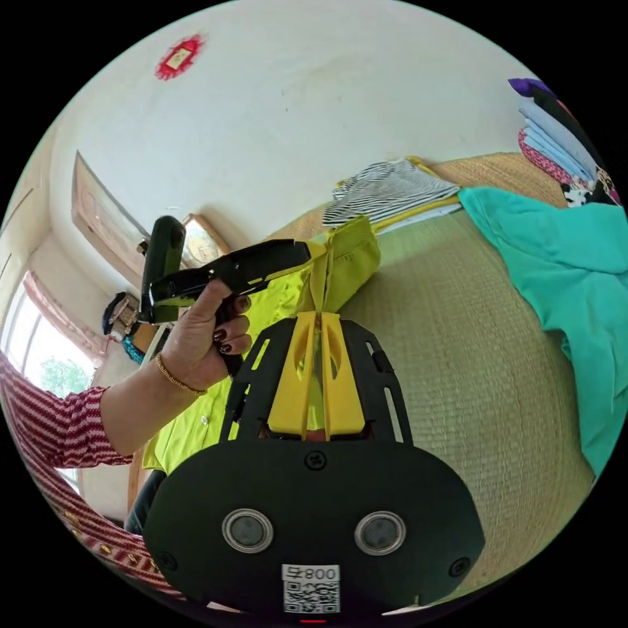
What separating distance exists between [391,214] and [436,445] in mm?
390

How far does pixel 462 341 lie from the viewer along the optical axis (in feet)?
0.561

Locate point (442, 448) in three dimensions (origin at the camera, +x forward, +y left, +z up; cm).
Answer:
(12.5, -12.2, -12.5)

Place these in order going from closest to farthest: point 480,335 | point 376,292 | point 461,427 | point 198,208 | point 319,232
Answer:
point 461,427, point 480,335, point 376,292, point 319,232, point 198,208

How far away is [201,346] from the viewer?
0.143 metres

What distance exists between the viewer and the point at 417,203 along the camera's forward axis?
285mm

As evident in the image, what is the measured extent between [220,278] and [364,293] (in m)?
0.229

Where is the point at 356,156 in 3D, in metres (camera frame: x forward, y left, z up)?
(0.498, -0.144, 0.593)

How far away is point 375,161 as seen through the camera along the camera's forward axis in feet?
1.647

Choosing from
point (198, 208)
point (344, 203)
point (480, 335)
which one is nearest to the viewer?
point (480, 335)

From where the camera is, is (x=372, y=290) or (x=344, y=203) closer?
(x=372, y=290)

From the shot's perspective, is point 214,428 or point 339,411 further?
point 214,428

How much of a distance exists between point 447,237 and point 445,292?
131 millimetres

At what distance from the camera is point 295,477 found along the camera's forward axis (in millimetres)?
40

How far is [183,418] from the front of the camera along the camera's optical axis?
376mm

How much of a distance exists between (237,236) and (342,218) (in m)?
0.713

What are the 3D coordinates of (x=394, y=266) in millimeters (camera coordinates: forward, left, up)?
(295, -135, 92)

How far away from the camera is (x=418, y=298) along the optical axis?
0.770 feet

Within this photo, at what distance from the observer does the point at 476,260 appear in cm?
20.4

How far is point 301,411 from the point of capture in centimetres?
6.4

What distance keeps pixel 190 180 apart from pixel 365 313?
38.93 inches

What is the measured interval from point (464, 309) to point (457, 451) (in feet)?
0.543

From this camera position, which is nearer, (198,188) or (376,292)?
(376,292)
